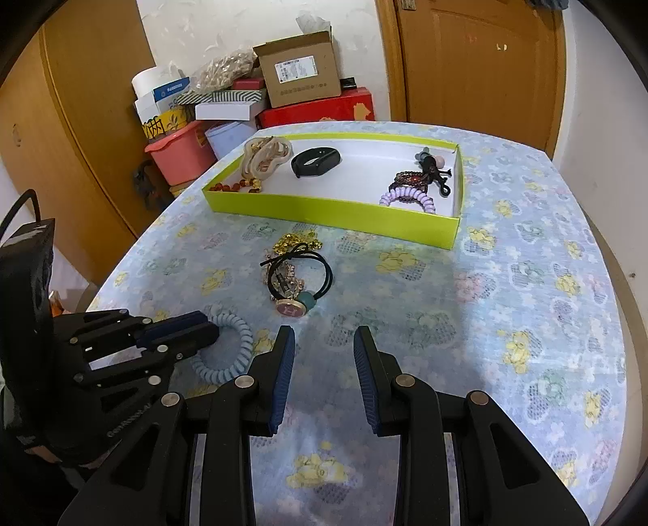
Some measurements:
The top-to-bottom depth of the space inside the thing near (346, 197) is 0.030 metres.
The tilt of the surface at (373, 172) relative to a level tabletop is 0°.
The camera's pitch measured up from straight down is 42°.
